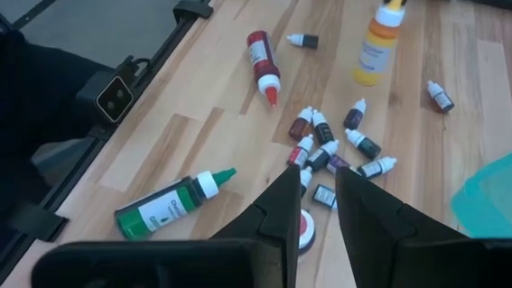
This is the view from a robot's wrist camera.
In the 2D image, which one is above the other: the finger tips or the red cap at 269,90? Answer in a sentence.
In the 2D image, the red cap at 269,90 is above the finger tips.
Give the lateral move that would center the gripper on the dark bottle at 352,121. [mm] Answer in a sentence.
Lining my fingers up with the dark bottle at 352,121 takes a sideways move of 67 mm right.
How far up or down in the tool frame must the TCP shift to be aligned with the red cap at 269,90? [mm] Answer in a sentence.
In the tool frame, the vertical correction needed to align with the red cap at 269,90 is 32 mm down.
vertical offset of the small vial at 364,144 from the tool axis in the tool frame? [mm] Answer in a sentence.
For the arm to point straight at the small vial at 364,144, its up/down shift in the gripper frame is 85 mm down.
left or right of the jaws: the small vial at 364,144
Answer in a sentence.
The small vial at 364,144 is positioned to the gripper's right.
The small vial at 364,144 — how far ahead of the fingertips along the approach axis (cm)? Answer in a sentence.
The axial distance from the jaws to the small vial at 364,144 is 22.3 cm.
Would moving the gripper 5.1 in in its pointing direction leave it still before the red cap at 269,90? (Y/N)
Y
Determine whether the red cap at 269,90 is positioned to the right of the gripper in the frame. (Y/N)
N
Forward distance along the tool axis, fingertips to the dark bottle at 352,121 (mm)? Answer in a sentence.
Along the gripper's pointing direction, the dark bottle at 352,121 lies ahead of the fingertips by 250 mm.
